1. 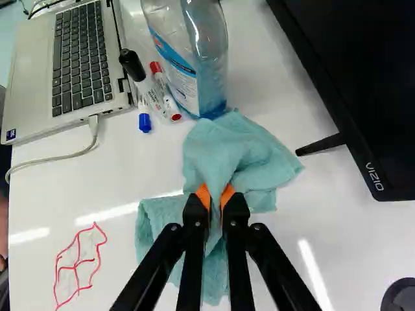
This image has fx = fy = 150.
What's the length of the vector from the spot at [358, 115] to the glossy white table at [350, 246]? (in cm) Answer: 16.6 cm
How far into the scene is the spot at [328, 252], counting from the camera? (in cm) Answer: 19.7 cm
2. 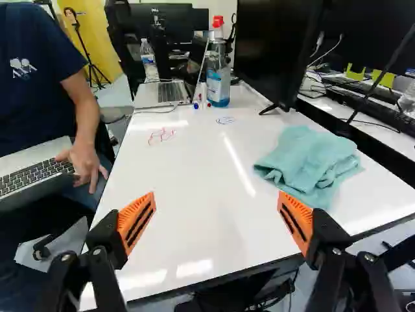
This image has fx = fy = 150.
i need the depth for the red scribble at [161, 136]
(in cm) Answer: 44.4 cm
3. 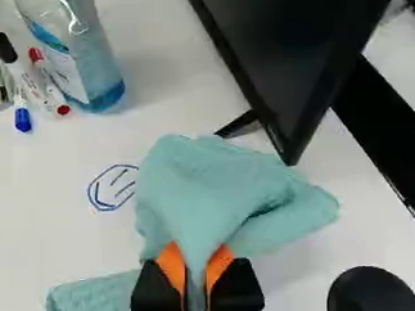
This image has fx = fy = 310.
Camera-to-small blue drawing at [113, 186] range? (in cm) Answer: 34.4 cm
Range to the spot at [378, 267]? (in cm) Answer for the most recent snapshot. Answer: 30.2 cm
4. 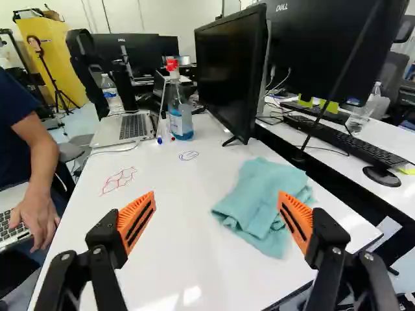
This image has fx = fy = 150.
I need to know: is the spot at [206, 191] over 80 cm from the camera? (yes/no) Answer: No
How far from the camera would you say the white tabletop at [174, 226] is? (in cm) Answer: 30.6 cm
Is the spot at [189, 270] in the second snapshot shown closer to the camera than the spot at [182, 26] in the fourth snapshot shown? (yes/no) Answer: Yes
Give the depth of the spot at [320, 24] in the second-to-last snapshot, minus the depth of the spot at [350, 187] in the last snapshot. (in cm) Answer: -20.2 cm
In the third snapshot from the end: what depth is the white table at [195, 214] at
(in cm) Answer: 25.3 cm
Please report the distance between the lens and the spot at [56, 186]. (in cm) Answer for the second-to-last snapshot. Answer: 34.2 cm
